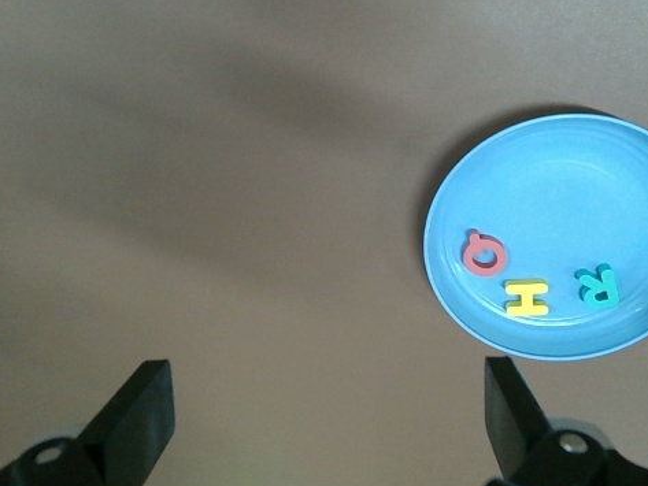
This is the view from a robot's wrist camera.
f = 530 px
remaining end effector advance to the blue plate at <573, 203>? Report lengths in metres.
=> 0.220 m
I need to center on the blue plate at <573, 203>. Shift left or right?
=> Right
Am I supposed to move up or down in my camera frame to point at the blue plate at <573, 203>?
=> Up
